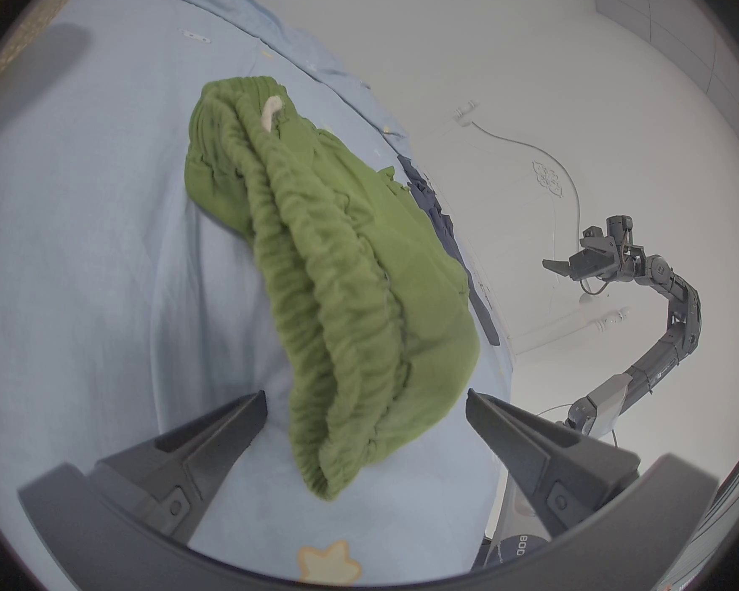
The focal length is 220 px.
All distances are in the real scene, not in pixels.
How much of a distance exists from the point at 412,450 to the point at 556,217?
44.78 inches

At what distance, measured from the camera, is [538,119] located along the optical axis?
0.780 meters

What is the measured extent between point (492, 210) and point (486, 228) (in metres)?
0.101

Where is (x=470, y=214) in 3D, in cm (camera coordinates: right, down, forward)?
(52.1, -41.5, 101.8)

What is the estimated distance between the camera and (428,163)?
46.18 inches

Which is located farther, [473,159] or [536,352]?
[473,159]

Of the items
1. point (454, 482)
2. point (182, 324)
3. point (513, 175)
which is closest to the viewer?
point (182, 324)

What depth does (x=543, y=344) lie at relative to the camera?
30.94 inches

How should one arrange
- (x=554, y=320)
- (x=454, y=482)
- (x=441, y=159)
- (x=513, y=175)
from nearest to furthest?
(x=454, y=482) → (x=554, y=320) → (x=513, y=175) → (x=441, y=159)

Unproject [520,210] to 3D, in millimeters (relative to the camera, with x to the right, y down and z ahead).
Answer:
(721, -402, 871)

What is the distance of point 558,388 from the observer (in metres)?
0.659

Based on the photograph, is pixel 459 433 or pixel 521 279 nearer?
pixel 459 433

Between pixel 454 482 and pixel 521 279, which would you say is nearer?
pixel 454 482

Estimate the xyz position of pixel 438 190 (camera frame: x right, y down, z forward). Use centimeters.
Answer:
(39.3, -58.8, 112.6)

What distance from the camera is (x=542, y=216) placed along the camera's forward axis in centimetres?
81.1

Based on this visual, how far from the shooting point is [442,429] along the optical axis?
0.172m

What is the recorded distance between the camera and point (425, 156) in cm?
118.4

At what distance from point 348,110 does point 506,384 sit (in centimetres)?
87.1

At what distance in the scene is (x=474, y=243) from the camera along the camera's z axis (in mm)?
1003

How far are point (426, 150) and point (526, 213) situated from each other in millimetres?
722

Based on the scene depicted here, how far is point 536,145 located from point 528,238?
52.3 cm

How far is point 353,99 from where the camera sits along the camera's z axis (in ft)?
1.676

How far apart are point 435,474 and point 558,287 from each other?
3.310 ft
